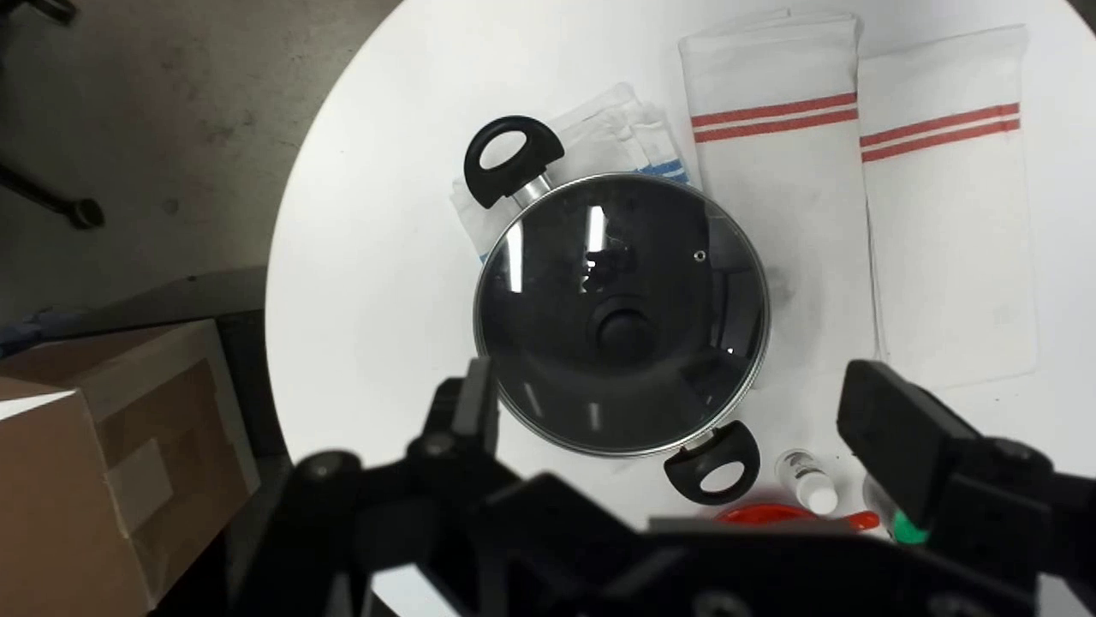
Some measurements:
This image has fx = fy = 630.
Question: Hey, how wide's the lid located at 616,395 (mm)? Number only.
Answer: 252

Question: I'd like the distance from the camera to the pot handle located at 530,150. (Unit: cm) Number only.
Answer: 51

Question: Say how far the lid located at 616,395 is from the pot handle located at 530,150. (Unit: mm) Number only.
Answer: 225

